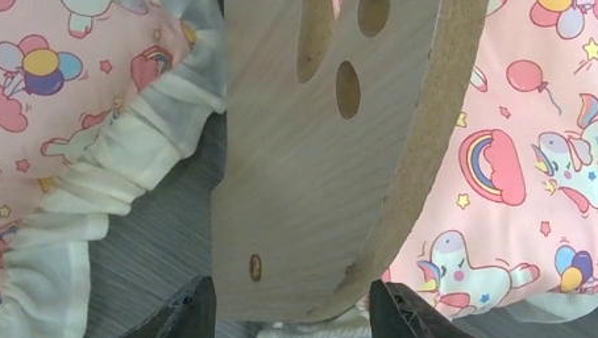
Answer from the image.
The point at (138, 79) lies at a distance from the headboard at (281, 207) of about 5 inches.
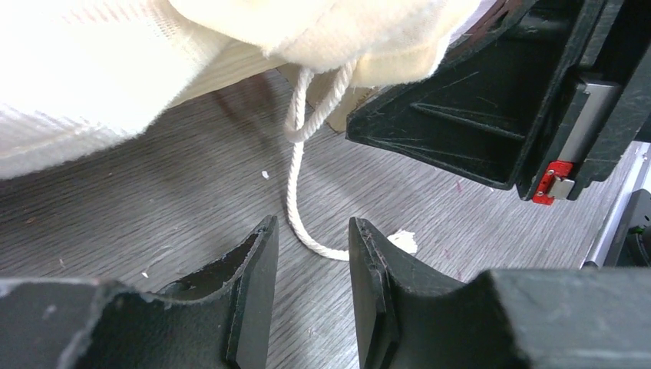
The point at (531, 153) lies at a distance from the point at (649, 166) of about 17 inches.
